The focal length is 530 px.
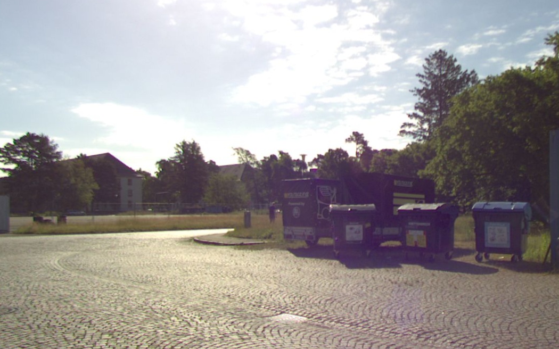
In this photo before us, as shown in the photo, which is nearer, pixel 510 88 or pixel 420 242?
pixel 420 242

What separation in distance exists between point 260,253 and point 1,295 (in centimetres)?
921

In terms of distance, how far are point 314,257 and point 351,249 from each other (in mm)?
2139

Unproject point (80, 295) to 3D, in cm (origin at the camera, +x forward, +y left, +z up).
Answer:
(977, 355, -212)

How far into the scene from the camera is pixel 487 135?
3049 cm

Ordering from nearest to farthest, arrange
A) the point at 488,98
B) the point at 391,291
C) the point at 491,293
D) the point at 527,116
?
the point at 491,293 → the point at 391,291 → the point at 527,116 → the point at 488,98

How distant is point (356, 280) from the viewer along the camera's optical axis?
35.6 ft

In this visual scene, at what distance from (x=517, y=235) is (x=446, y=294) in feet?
13.9

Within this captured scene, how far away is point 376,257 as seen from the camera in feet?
48.8

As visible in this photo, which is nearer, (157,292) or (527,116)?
(157,292)

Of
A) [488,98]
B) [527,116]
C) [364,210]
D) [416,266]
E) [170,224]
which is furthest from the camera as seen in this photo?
[170,224]

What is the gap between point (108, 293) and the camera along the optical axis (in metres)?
9.87

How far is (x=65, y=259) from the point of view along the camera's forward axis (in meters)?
17.4

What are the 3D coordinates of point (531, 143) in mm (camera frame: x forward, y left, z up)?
(29296, -14336, 1742)

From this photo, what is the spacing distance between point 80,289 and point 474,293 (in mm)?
7509

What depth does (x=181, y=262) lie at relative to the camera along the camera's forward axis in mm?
15276

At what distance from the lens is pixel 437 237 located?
12.8 m

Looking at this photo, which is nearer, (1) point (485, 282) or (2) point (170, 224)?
(1) point (485, 282)

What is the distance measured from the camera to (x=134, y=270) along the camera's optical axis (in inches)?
537

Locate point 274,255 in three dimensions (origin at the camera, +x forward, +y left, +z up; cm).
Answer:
(1676, 13, -251)

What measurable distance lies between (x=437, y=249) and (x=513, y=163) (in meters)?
20.4

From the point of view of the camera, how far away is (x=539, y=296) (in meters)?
8.37

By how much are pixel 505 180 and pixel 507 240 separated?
19.7 meters
